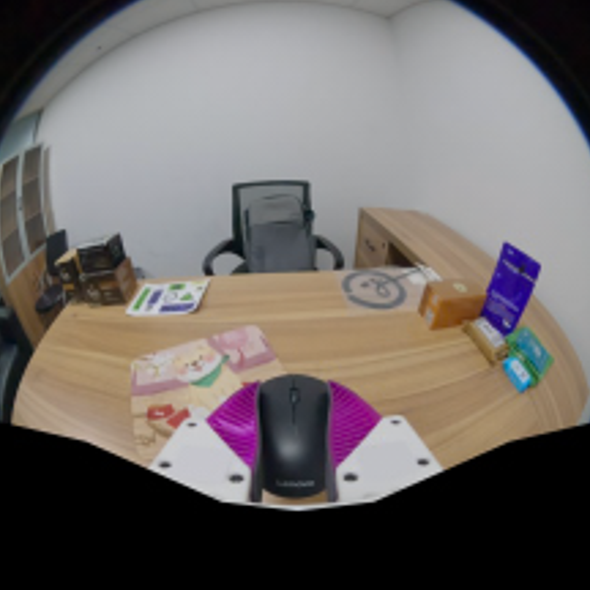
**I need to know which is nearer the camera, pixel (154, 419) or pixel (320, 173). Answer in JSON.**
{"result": "pixel (154, 419)"}

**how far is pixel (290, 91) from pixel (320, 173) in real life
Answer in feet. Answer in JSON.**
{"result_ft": 2.1}

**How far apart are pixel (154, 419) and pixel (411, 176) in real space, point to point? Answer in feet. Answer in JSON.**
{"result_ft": 6.1}

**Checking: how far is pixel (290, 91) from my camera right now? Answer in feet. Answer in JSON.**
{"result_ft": 3.7}

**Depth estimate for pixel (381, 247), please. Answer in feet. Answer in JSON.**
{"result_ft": 3.4}

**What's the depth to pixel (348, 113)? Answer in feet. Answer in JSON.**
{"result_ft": 4.1}

